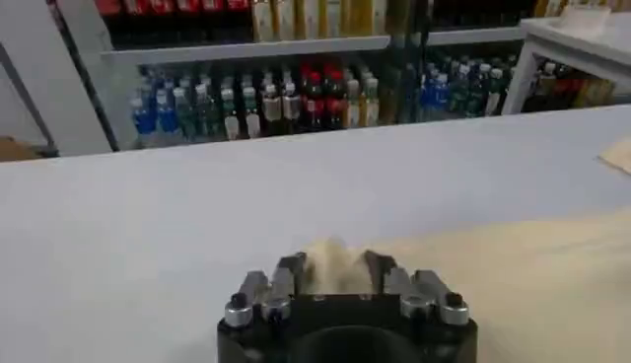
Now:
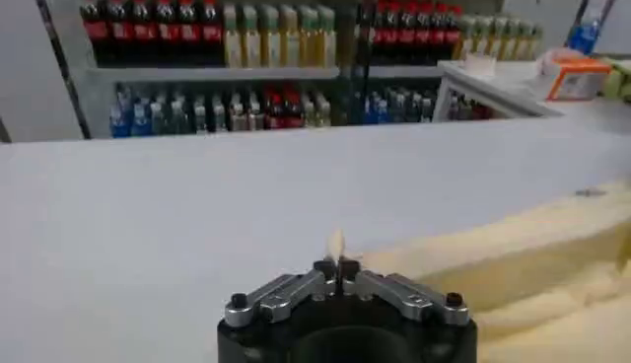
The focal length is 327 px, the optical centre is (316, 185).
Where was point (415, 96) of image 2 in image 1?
[482, 66]
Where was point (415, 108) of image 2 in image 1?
[482, 82]
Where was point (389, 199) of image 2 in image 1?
[523, 278]
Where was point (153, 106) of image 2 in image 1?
[176, 91]
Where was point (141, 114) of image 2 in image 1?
[164, 101]
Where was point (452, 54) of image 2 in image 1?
[533, 11]
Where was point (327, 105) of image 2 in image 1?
[375, 81]
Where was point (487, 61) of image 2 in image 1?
[596, 14]
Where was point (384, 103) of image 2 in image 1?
[443, 76]
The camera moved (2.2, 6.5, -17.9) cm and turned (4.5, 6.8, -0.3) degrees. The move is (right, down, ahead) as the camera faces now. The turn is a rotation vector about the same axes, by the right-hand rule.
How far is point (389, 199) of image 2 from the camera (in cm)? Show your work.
Match in image 1: (523, 278)
Lens distortion: small
Corrected for the turn = (523, 278) rotated by (-4.5, -6.8, 0.3) degrees = (476, 300)
Shift in y = 300 - 199 = 101 px
Pixels from centre = 300 - 185 = 115 px
Depth = (focal length * move down - pixels from centre * move ahead) / shift = (327 * 6.5 - 115 * (-17.9)) / 101 = (2125.5 - (-2058.5)) / 101 = 4184 / 101 = 41.4 cm
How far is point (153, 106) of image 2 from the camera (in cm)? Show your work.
Match in image 1: (176, 91)
Lens distortion: small
Corrected for the turn = (176, 91) rotated by (-4.5, -6.8, 0.3) degrees = (131, 113)
Shift in x = 131 - 153 = -22 px
Pixels from centre = 131 - 316 = -185 px
Depth = (focal length * move right - pixels from centre * move ahead) / shift = (327 * 2.2 - (-185) * (-17.9)) / (-22) = (719.4 - 3311.5) / (-22) = -2592.1 / (-22) = 117.8 cm
